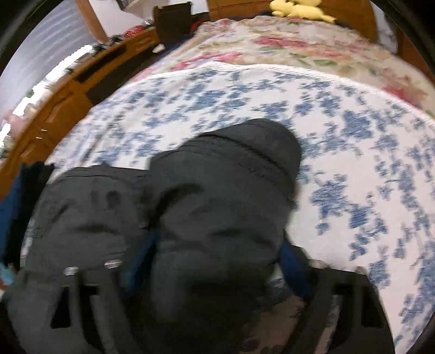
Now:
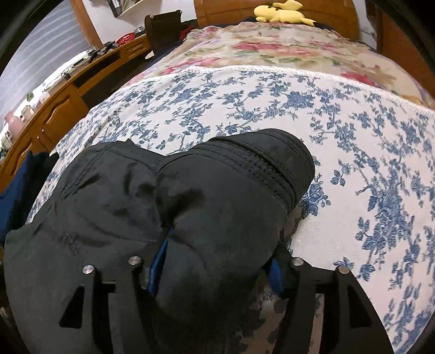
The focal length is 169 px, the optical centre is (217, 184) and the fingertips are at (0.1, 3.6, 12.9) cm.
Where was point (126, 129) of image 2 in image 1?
[130, 144]
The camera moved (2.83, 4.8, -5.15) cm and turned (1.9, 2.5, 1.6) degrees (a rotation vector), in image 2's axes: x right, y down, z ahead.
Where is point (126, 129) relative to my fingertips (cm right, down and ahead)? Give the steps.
In image 1: (130, 144)
Lens distortion: too large to triangulate
Depth: about 23.1 cm
Right of the camera: about -14.6 cm
Down from the camera: about -8.8 cm
Offset = (right, down, depth) - fingertips = (-14.6, -8.8, 23.1) - (0.1, 3.6, 12.9) = (-14.7, -12.4, 10.2) cm
Would the fingertips close on that exact spot? no
